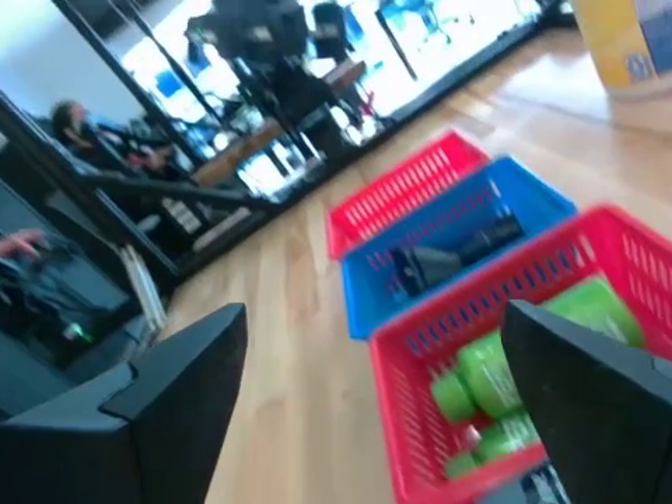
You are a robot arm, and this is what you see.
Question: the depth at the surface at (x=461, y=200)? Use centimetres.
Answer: 35.4 centimetres.

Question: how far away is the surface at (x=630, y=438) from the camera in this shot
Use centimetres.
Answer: 6.7 centimetres.

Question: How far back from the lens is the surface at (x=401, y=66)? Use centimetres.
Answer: 402.5 centimetres.

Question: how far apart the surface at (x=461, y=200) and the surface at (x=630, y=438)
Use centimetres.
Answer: 30.0 centimetres.

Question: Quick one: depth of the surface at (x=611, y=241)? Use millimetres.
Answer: 242 millimetres.

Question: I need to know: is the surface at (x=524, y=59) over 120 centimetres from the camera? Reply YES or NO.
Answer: NO.

